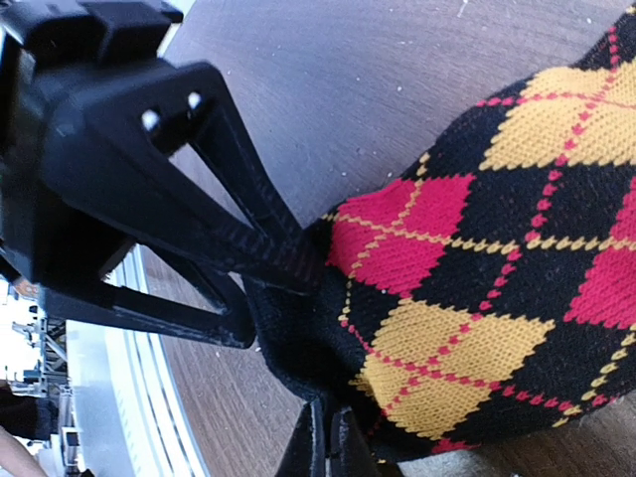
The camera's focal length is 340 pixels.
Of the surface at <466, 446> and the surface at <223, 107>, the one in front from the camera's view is the surface at <466, 446>.
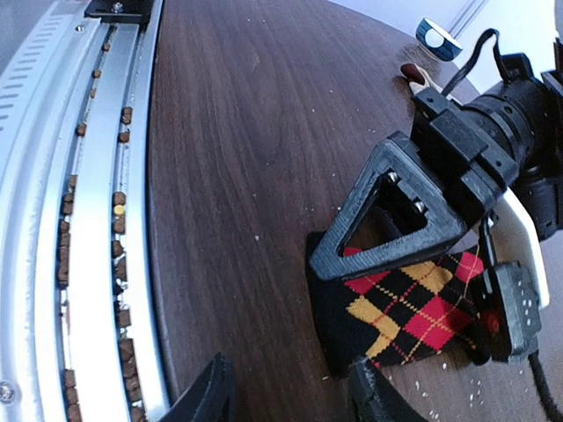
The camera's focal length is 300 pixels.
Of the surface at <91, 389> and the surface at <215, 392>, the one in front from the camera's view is the surface at <215, 392>.
